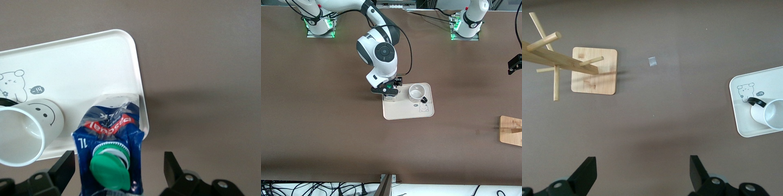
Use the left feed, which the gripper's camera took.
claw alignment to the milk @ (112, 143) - 0 inches to the left and 1 inch up.
